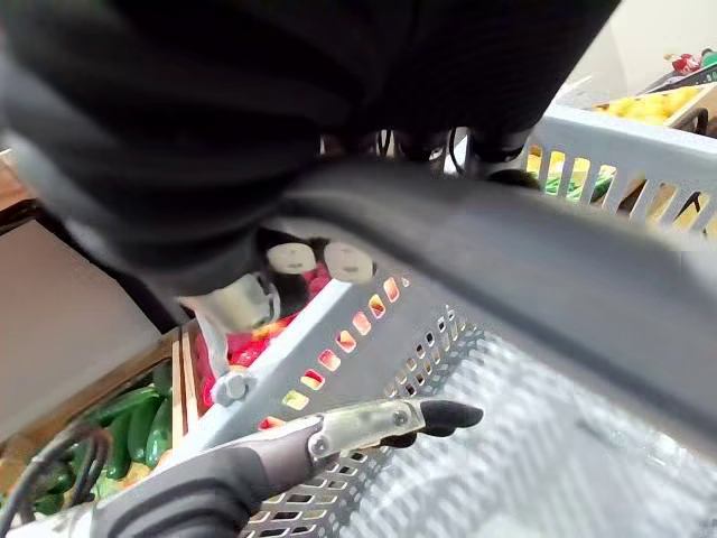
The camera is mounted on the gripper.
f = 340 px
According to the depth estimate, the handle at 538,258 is 54 mm from the camera.
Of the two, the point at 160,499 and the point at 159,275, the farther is the point at 160,499.
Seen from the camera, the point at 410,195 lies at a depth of 65 mm.
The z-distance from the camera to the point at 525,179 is 86 mm.
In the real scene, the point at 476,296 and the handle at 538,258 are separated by 12 mm, point to point.
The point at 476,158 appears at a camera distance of 85 mm.
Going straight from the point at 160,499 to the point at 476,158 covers 144 mm.
